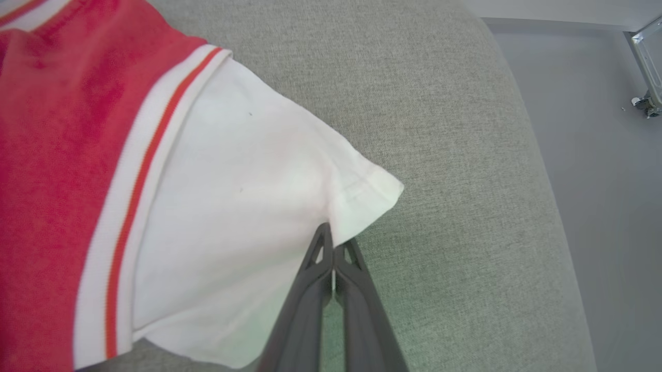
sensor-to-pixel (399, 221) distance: 14.5 centimeters.
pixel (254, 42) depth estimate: 16.5 centimeters.
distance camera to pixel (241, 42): 16.6 centimeters.
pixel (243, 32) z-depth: 16.8 centimeters.
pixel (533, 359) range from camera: 15.3 centimeters.
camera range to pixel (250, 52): 16.4 centimeters.
